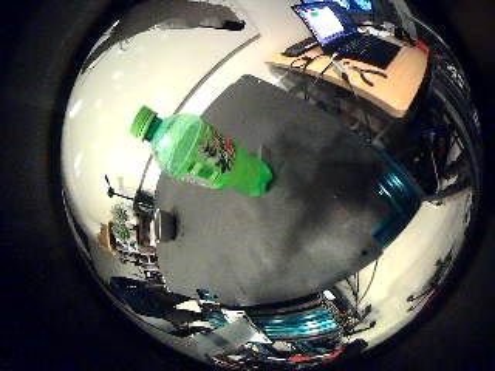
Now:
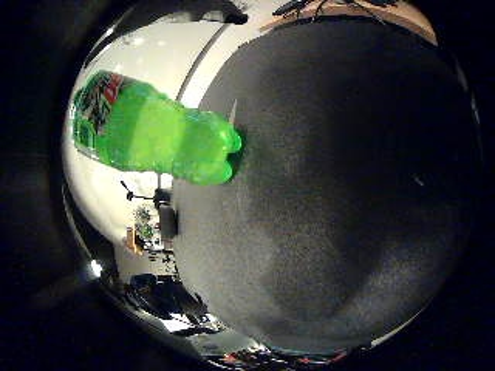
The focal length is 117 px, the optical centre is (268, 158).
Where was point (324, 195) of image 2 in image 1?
[307, 200]
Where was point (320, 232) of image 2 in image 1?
[306, 211]
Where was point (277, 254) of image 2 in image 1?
[290, 223]
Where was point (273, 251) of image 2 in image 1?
[288, 222]
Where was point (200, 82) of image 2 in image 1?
[204, 98]
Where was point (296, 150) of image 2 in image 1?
[298, 184]
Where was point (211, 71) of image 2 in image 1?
[215, 91]
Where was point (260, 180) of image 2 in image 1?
[282, 194]
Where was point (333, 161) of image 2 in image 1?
[310, 189]
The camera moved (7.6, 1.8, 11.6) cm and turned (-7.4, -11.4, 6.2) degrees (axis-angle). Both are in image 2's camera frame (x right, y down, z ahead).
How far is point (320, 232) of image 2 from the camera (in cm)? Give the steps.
Same point in image 1: (306, 211)
Lens distortion: too large to triangulate
Depth ≈ 4.9 cm
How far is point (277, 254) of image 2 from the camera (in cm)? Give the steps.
Same point in image 1: (290, 223)
Lens distortion: too large to triangulate
Depth ≈ 6.0 cm
